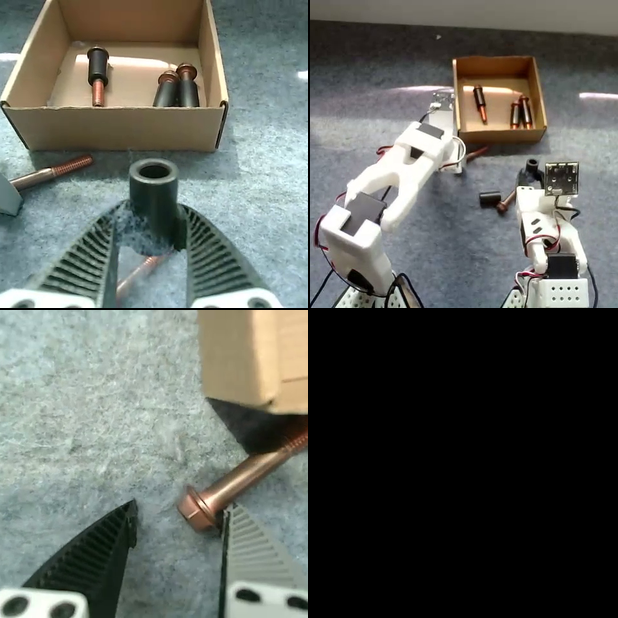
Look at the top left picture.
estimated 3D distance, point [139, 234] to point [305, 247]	13 centimetres
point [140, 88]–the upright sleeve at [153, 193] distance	19 centimetres
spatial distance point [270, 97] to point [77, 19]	20 centimetres
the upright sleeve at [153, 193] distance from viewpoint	10 centimetres
